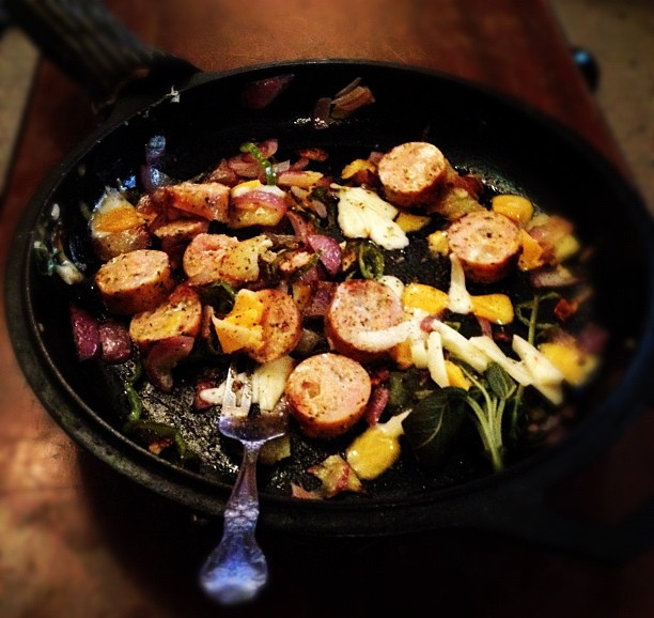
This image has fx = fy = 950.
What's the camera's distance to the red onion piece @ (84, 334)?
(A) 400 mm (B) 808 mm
A
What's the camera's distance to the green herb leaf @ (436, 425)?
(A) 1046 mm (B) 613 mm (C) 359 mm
C
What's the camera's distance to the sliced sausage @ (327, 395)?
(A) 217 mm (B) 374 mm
B
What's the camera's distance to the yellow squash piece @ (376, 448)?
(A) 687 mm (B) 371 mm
B
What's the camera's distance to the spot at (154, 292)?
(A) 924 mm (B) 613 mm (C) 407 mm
C
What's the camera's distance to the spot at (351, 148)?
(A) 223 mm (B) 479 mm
B
